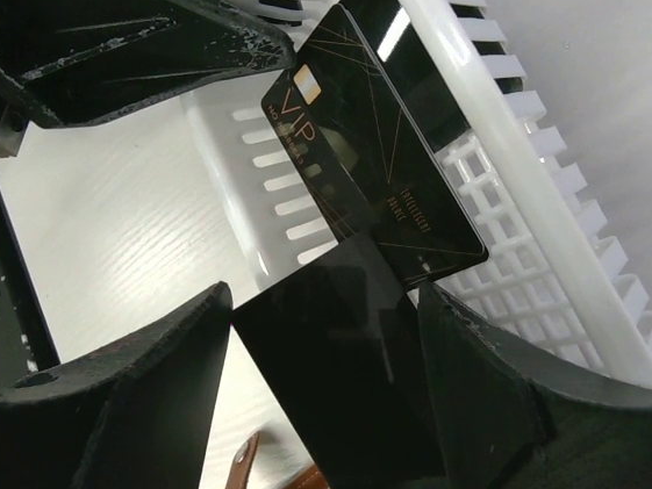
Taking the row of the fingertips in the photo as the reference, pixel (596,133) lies above it.
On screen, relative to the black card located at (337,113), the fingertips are lower.
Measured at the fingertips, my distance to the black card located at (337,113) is 2.3 in.
